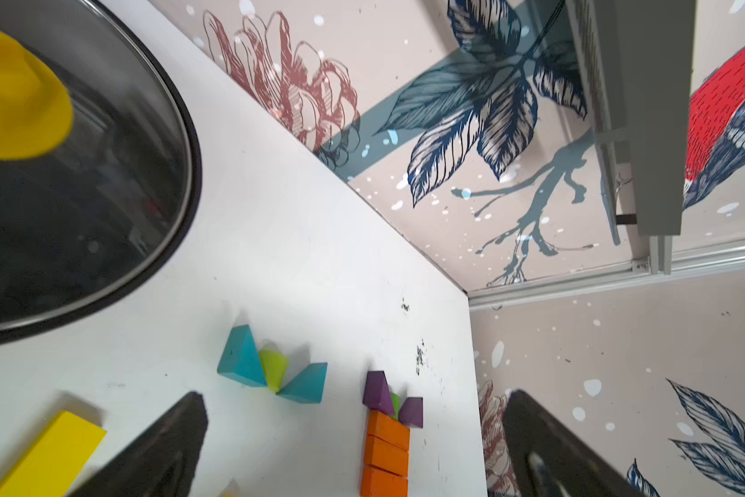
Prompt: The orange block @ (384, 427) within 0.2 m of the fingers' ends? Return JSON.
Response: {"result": false}

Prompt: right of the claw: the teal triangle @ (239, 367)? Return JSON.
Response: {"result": false}

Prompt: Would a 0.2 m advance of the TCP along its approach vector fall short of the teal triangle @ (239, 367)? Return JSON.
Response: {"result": false}

